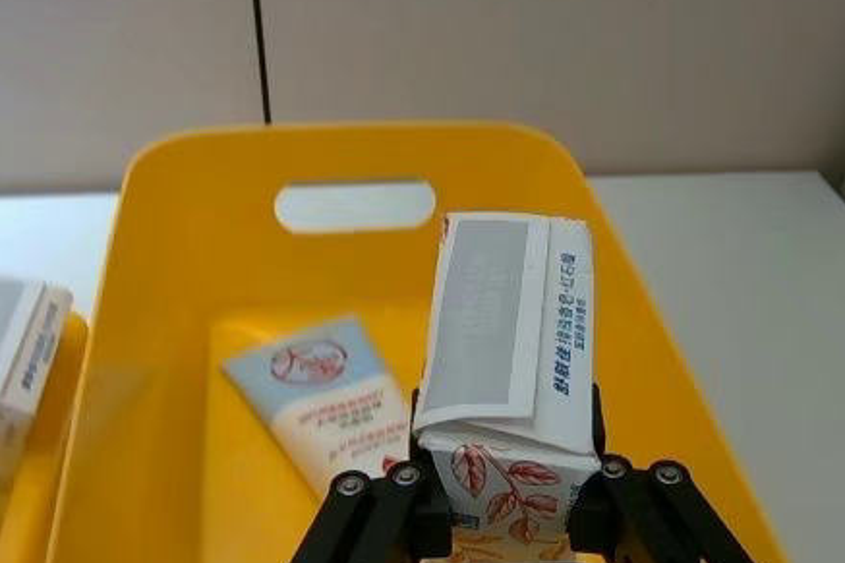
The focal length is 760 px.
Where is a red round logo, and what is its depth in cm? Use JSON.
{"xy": [316, 360], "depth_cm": 36.1}
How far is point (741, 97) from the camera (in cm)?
48.9
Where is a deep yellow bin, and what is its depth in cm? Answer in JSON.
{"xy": [182, 511], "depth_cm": 29.6}
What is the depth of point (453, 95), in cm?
45.1
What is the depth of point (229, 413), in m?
0.349
